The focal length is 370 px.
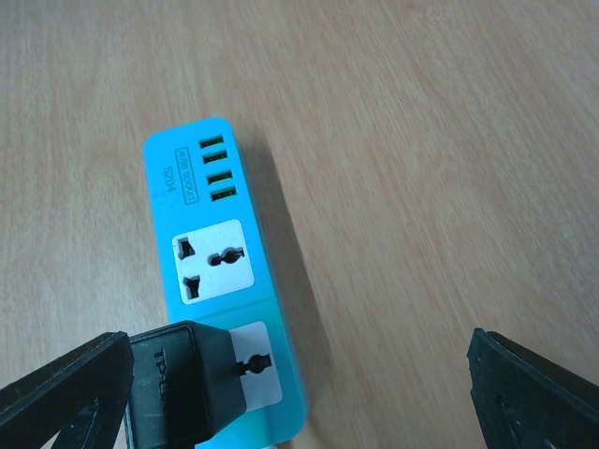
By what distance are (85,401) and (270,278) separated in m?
0.097

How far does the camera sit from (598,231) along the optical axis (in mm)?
197

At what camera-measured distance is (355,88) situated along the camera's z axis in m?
0.237

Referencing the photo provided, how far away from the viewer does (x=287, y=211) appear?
0.210 metres

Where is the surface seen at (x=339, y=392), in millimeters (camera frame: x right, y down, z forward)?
(20, 82, 176)

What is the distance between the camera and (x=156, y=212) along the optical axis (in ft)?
0.591

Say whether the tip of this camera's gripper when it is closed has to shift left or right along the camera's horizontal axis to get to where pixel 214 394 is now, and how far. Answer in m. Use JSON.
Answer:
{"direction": "left", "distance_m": 0.026}

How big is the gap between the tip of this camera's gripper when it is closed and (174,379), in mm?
41

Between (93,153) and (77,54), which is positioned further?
(77,54)

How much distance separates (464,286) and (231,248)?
12.1cm

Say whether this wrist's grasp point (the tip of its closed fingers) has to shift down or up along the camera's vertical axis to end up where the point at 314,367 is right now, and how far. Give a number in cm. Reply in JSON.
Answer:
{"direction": "down", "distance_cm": 3.8}

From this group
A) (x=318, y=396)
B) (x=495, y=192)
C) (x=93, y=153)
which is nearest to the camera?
(x=318, y=396)

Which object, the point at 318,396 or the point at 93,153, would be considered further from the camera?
the point at 93,153

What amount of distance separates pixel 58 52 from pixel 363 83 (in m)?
0.217

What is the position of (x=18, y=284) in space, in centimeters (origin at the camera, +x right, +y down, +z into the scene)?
(-15.5, 3.5, 20.3)

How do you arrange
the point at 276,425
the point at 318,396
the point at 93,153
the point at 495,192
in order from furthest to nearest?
the point at 93,153
the point at 495,192
the point at 318,396
the point at 276,425

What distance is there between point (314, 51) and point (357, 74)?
0.113ft

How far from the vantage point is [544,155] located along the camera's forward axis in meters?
0.214

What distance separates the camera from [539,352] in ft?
0.584

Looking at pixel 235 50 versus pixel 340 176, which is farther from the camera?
pixel 235 50

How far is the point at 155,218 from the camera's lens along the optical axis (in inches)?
7.06

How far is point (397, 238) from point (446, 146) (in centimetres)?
6.7

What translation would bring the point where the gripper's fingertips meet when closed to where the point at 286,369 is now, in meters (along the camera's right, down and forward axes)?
(-0.005, 0.028, 0.057)

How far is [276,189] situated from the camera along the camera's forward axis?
0.705ft

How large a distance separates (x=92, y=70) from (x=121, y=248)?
0.136 m

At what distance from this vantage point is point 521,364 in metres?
0.072

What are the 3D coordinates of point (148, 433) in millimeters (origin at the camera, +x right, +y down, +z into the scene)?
(-42, 60, 103)
